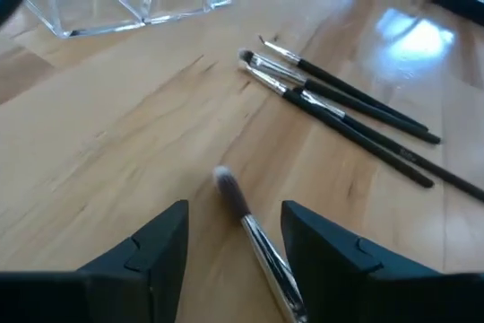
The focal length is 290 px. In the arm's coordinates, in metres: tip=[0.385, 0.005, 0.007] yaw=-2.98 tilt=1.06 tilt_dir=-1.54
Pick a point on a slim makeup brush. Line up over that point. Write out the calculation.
Slim makeup brush: pixel (273, 265)
Spot straight below the gripper: (225, 236)
Gap right in the picture: about 0.019 m
Gap up in the picture: about -0.011 m
Picture right, in the arm's axes = (cos(yaw), sin(yaw)) = (cos(-2.98), sin(-2.98)) = (-0.987, -0.161)
Picture up, in the arm's axes = (-sin(yaw), cos(yaw)) = (0.161, -0.987)
Move = gap right * picture right + gap up * picture up = 0.019 * (-0.987, -0.161) + (-0.011) * (0.161, -0.987) = (-0.021, 0.008) m
Target = tip + move = (0.385, 0.005) + (-0.021, 0.008) = (0.364, 0.013) m
Length of the move = sqrt((-0.021)^2 + 0.008^2) = 0.022 m
Already lined up (within 0.02 m)? 0.022 >= 0.02, so no
